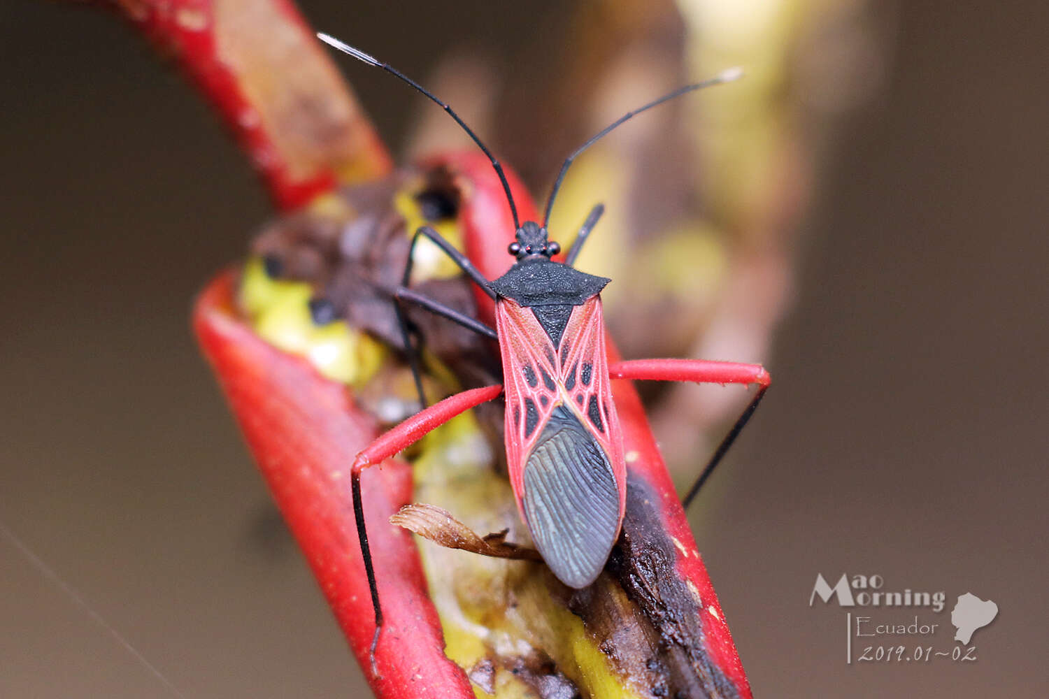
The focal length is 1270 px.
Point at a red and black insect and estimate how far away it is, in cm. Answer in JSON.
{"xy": [549, 382], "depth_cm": 7.3}
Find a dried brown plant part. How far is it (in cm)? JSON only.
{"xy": [459, 533], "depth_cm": 6.1}
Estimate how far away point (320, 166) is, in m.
0.078
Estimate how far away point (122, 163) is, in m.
0.108
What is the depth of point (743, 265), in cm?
9.1
